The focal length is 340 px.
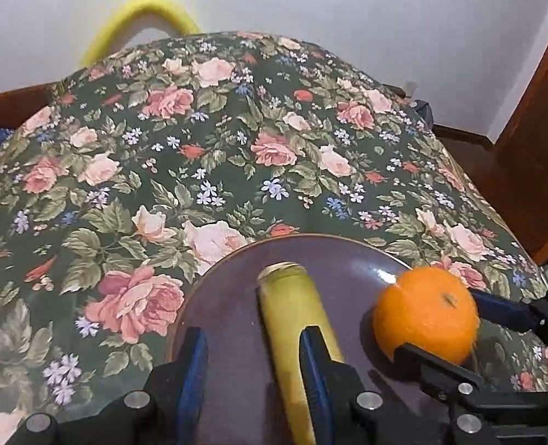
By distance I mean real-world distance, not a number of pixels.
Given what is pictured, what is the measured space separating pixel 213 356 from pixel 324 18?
4.610 feet

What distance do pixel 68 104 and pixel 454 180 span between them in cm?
54.3

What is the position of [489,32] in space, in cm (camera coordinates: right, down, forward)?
(117.6, -105.9, 134.3)

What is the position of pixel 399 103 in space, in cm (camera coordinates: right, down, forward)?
(20.8, -19.9, 50.8)

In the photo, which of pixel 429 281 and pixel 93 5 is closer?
pixel 429 281

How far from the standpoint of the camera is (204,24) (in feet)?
3.649

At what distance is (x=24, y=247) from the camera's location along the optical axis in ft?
0.753

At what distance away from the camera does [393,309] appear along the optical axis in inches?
6.94

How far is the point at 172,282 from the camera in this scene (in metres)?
0.211

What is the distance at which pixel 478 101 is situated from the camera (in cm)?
172.9

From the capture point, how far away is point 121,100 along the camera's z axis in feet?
1.218

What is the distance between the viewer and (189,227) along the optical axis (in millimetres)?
254

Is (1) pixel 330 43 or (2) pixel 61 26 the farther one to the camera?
(1) pixel 330 43

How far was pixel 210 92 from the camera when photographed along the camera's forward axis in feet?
1.263

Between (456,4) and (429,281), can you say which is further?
(456,4)

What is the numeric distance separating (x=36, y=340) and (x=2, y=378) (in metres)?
0.032

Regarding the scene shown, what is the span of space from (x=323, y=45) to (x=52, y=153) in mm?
1288

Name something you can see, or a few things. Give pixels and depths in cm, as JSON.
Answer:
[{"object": "dark purple plate", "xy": [233, 381], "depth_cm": 16.5}, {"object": "orange", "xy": [427, 320], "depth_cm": 16.3}]
